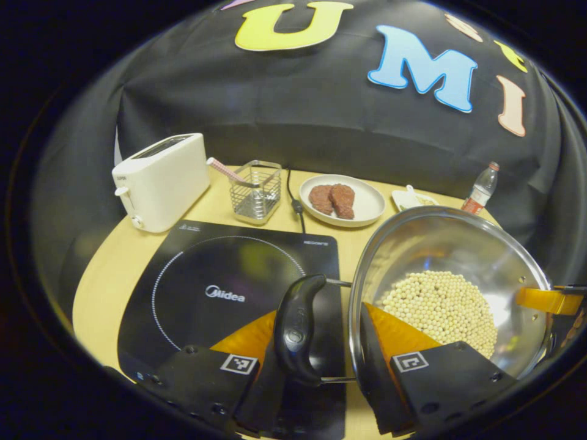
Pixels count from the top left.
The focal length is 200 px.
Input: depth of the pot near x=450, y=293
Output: 6 inches
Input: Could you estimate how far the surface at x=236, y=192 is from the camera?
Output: 13 inches
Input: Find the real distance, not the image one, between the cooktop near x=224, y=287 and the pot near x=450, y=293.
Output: 11 inches
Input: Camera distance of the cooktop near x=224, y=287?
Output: 8 inches
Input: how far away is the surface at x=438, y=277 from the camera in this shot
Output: 7 inches
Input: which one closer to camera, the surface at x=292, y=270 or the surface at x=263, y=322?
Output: The surface at x=263, y=322
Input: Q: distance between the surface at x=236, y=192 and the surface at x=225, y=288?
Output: 8 inches
